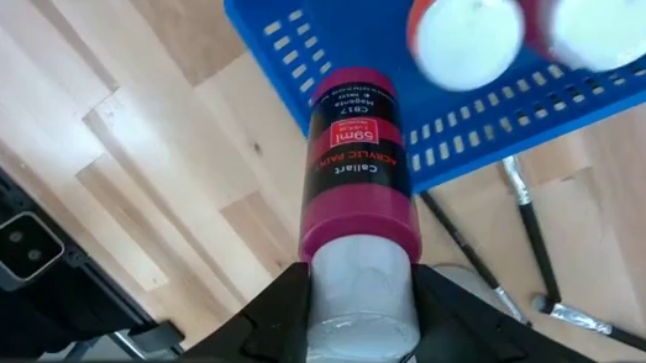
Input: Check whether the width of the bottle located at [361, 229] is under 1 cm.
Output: No.
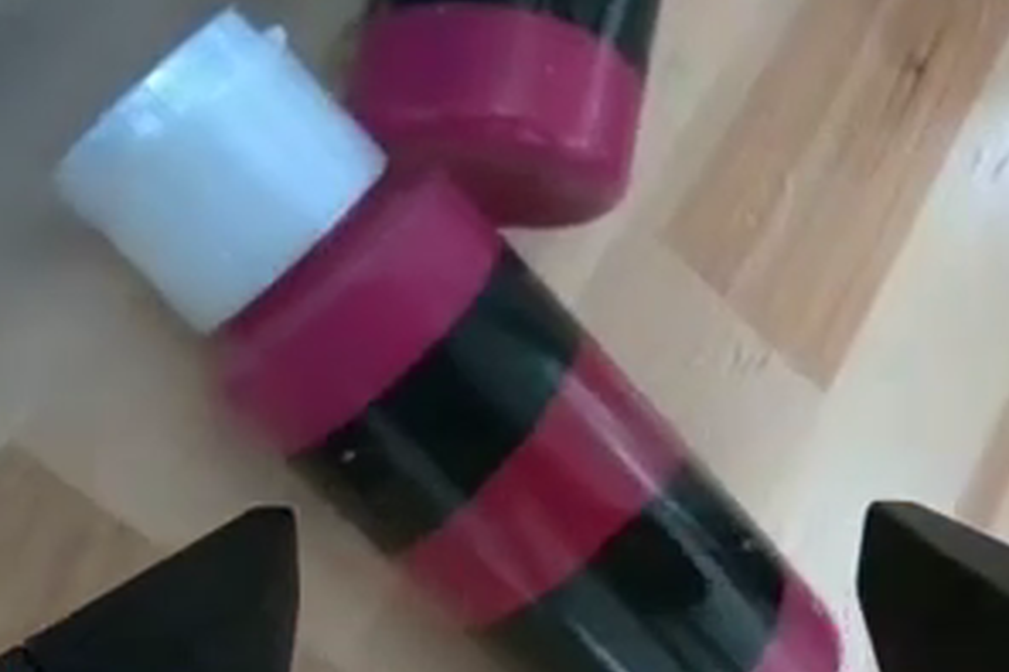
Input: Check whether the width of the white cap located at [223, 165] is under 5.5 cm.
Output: Yes.
